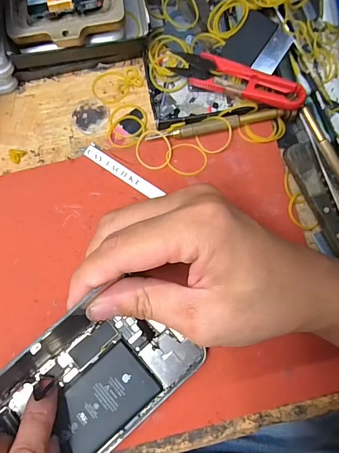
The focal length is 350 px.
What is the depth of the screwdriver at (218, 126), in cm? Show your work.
Edge pixels: (145, 139), (281, 110)
True size across the line of sight ≈ 10.2 cm
Size in the image = √((281 − 145)² + (139 − 110)²) = 139 px
Distance = focal length × true size ÷ size in the image = 350 × 10.2 ÷ 139 = 25.7 cm
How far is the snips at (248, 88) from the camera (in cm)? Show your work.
Edge pixels: (169, 67), (304, 104)
True size across the line of sight ≈ 10.2 cm
Size in the image = √((304 − 169)² + (104 − 67)²) = 140 px
Distance = focal length × true size ÷ size in the image = 350 × 10.2 ÷ 140 = 25.5 cm
